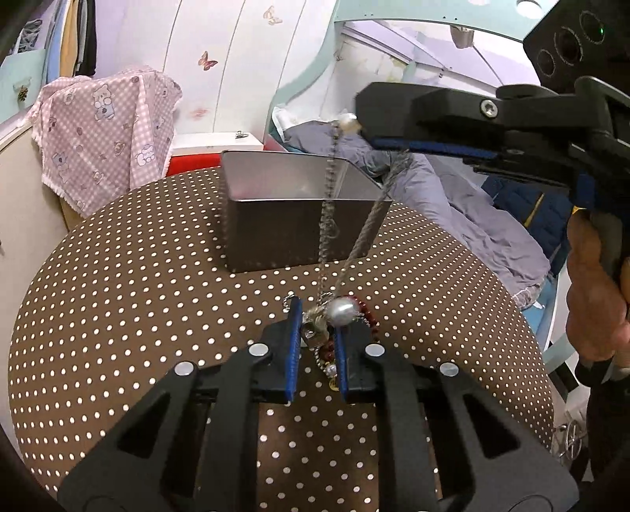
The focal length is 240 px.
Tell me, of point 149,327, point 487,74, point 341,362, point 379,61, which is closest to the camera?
point 341,362

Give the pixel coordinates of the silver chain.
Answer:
(329, 220)

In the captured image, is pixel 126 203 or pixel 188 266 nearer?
pixel 188 266

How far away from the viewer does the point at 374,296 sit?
0.679 feet

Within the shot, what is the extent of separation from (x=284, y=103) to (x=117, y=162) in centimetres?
120.6

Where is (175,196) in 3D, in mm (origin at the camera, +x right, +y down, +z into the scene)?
(-162, -54, 243)

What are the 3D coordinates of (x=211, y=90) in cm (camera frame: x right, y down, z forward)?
(-66.1, -96.2, 120.4)

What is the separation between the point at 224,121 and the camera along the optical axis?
4.556 ft

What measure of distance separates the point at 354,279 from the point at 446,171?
1.298 meters

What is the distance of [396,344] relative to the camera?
0.562ft

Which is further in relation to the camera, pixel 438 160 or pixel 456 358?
pixel 438 160

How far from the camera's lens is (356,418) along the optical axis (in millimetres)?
119

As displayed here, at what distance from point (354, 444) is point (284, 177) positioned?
0.804 feet

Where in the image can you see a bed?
[453, 204]

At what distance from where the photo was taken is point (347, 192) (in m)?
0.267

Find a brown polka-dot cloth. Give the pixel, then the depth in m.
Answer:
(118, 315), 0.123 m

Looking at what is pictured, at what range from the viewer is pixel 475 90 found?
1283mm

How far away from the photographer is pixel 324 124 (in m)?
1.463

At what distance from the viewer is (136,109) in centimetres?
54.9

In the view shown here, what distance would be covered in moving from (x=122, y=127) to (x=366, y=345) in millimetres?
936
